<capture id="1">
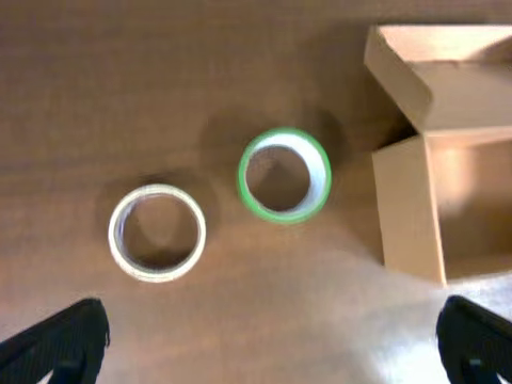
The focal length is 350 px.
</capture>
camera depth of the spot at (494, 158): 0.411 m
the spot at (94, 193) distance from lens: 0.359 m
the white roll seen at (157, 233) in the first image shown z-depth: 0.363 m
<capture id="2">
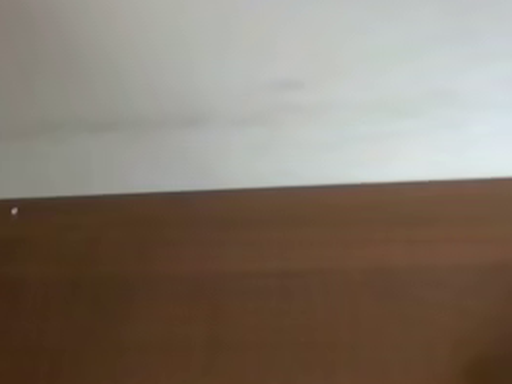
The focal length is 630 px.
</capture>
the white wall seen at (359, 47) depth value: 0.746 m
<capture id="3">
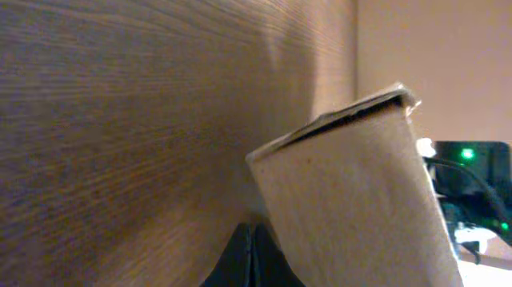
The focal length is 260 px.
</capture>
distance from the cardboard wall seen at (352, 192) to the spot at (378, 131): 0.031 m
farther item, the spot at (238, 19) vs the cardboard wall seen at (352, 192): The spot at (238, 19)
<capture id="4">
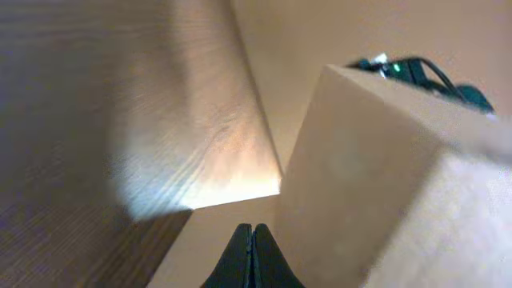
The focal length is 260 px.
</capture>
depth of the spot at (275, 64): 0.811 m
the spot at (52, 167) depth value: 0.151 m
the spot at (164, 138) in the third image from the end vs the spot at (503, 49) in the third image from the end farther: The spot at (164, 138) in the third image from the end
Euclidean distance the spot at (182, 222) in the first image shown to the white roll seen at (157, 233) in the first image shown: 0.028 m
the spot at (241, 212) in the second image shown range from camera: 0.876 m
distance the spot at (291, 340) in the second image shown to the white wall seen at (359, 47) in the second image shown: 0.349 m
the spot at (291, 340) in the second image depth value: 0.718 m
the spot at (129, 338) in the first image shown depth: 0.355 m
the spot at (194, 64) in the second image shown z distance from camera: 0.771 m
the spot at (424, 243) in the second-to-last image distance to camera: 0.122 m
